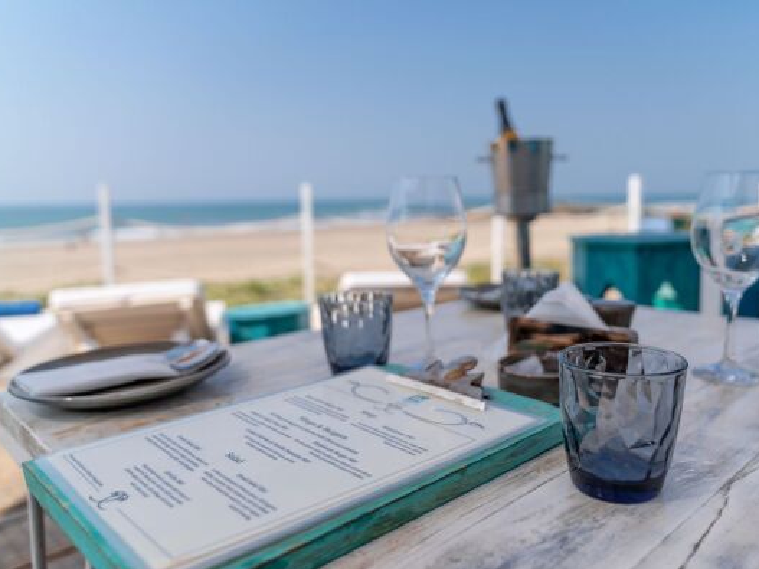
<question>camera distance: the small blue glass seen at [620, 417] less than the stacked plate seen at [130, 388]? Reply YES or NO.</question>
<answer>YES.</answer>
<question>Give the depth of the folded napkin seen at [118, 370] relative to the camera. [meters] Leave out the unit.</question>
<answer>0.660</answer>
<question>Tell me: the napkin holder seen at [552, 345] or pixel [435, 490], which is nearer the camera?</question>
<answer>pixel [435, 490]</answer>
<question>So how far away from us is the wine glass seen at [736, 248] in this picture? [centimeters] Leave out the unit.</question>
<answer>70.5</answer>
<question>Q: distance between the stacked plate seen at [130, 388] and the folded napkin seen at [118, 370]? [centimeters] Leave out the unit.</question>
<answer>2.2</answer>
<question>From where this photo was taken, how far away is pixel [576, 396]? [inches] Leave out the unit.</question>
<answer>17.6</answer>
